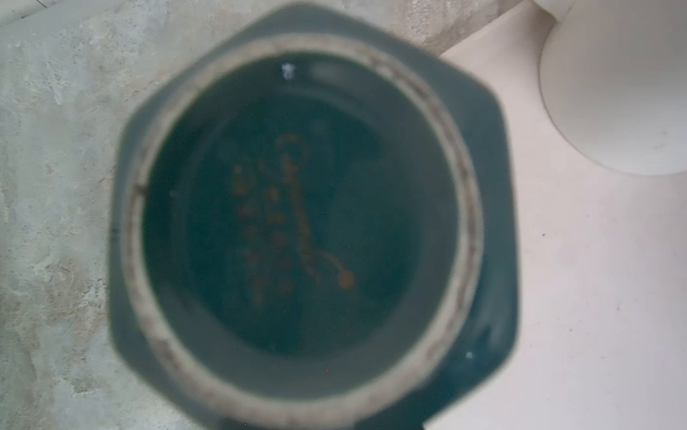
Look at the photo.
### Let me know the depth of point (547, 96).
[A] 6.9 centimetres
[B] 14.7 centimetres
B

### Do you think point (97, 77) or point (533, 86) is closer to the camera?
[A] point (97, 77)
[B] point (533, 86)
B

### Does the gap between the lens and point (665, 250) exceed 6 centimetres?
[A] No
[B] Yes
B

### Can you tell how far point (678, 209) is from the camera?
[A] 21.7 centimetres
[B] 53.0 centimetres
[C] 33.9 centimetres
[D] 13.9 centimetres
D

